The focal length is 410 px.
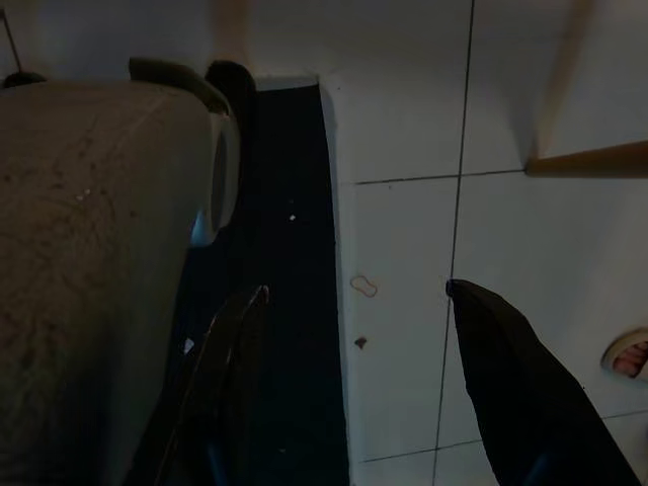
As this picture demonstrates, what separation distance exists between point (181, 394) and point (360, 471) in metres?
0.915

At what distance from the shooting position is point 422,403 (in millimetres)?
812

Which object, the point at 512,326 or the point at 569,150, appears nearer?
the point at 512,326

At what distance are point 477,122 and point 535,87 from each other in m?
0.099

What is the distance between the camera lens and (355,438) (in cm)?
82.1

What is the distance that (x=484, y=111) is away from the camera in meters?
0.605

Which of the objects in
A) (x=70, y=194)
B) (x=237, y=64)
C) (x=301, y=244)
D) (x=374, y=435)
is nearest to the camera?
(x=70, y=194)

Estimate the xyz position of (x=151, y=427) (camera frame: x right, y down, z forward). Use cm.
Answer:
(-2.8, 3.0, 6.5)

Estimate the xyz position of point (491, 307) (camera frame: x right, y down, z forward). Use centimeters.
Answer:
(3.7, 1.5, 9.1)

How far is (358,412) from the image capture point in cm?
79.6

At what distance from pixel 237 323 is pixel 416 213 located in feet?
1.931

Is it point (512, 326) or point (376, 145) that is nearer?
point (512, 326)

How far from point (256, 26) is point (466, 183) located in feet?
1.240

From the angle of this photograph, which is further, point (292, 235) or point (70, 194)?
point (292, 235)

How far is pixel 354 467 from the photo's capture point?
84.7 centimetres

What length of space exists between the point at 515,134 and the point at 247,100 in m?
0.400

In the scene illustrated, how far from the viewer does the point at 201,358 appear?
7.6cm

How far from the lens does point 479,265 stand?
69.9 cm

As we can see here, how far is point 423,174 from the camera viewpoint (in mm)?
625

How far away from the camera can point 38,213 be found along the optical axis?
87mm

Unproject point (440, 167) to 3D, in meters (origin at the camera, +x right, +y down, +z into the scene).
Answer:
(0.177, -0.107, 0.624)

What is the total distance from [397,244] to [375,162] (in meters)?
0.141

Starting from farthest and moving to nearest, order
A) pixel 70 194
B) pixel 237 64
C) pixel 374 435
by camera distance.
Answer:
pixel 374 435, pixel 237 64, pixel 70 194
